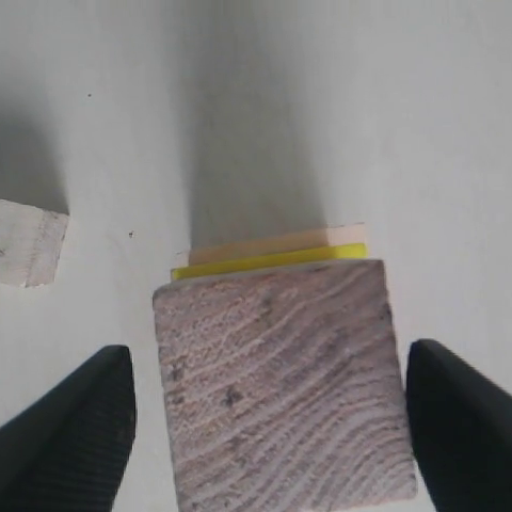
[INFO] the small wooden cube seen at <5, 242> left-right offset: 12.4 cm to the left
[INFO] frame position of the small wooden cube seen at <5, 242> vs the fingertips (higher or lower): higher
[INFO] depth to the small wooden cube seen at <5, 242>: 25.4 cm
